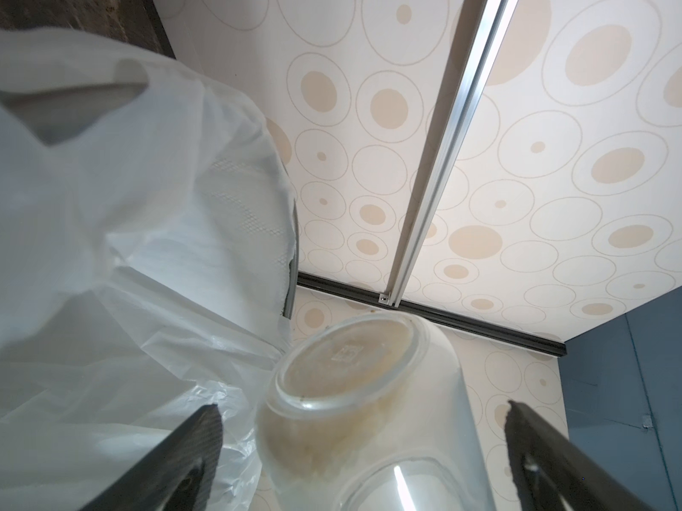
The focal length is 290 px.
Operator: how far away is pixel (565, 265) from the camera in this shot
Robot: It's roughly 55.8 centimetres from the lens.
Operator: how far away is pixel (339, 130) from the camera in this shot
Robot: It's roughly 48.5 centimetres from the lens.
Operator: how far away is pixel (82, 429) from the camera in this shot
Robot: It's roughly 21.9 centimetres from the lens.
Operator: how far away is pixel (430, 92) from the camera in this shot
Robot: It's roughly 39.1 centimetres from the lens.
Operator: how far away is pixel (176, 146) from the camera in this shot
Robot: It's roughly 8.4 centimetres from the lens.
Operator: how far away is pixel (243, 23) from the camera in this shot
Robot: It's roughly 40.1 centimetres from the lens.
